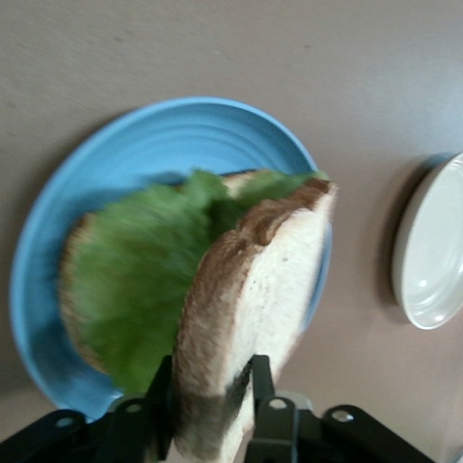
Input: To get my fingers lined up with the plate at (445, 235), which way and how far do I move sideways? Use a full sentence.
Output: The TCP must translate sideways to align with the plate at (445, 235), by 9.7 in right.
Input: To get my fingers lined up with the crinkled green lettuce leaf at (134, 269), which way and how far do I move sideways? Use a full sentence.
Output: The TCP must translate sideways to align with the crinkled green lettuce leaf at (134, 269), by 1.6 in left.
Input: What depth does the camera see the plate at (445, 235) at? Use a full sentence.
Output: Judging by eye, the plate at (445, 235) is 17.0 in from the camera.
Input: Robot, how far forward along the approach axis is the crinkled green lettuce leaf at (134, 269) from your fingertips? Use a full sentence.
Output: The fingertips would draw level with the crinkled green lettuce leaf at (134, 269) after a forward move of 0.9 in.
Input: Up or down, in the image from the gripper's camera, to point the fingers at the crinkled green lettuce leaf at (134, 269)? Use a full sentence.
Output: In the camera picture, the vertical way to aim at the crinkled green lettuce leaf at (134, 269) is up.
Input: How far do you have to raise or lower the gripper, in its own frame, to point straight at the plate at (445, 235)? Use a full sentence.
Output: The tool-frame vertical offset from the gripper line to the plate at (445, 235) comes out to 1.5 in up.
